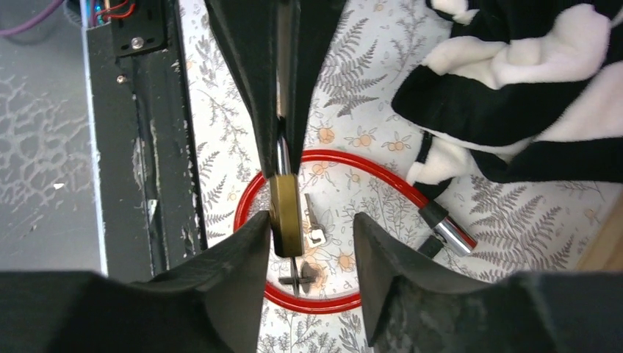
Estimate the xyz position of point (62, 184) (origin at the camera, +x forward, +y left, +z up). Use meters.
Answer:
(0.392, 0.315, -0.005)

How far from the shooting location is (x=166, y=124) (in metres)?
0.384

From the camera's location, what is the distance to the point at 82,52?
409 millimetres

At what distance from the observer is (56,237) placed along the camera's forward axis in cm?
38.5

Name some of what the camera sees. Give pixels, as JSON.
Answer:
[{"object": "key", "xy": [294, 278]}]

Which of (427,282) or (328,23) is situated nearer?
(427,282)

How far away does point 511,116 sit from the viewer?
0.255 meters

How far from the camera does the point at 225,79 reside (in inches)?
14.96

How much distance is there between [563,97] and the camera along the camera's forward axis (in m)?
0.242

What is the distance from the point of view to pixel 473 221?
1.064ft

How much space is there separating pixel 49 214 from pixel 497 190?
523 mm

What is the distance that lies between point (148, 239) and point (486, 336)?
1.293ft

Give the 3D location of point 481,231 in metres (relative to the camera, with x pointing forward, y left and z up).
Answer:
(0.322, -0.170, -0.052)

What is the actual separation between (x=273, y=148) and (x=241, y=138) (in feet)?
0.841

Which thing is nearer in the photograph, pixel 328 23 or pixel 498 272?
pixel 328 23

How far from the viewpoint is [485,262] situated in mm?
319

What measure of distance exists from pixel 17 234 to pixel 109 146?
0.531 feet
